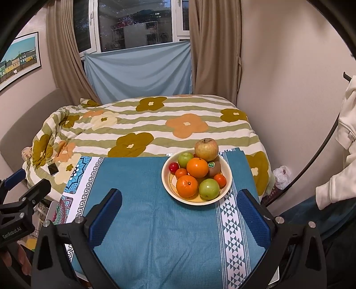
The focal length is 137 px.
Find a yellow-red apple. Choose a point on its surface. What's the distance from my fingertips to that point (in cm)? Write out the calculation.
Where the fingertips would meet: pixel (179, 190), depth ~ 12.9 cm
Yellow-red apple: pixel (206, 148), depth ~ 37.5 cm
Ahead = object depth - fingertip depth = 37.5 - 12.9 = 24.6 cm
Right of the fingertips ~ 7.7 cm
Down from the fingertips ~ -4.5 cm
Total distance = sqrt(ahead**2 + right**2 + down**2) = sqrt(24.6**2 + 7.7**2 + (-4.5)**2) = 26.2 cm
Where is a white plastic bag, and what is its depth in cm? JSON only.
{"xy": [282, 176], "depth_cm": 67.2}
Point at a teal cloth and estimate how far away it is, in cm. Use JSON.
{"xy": [138, 213], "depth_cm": 33.0}
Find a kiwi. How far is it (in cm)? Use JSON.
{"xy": [214, 167], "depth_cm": 38.0}
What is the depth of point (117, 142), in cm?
84.9
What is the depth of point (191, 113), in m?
1.038
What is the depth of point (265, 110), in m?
0.899
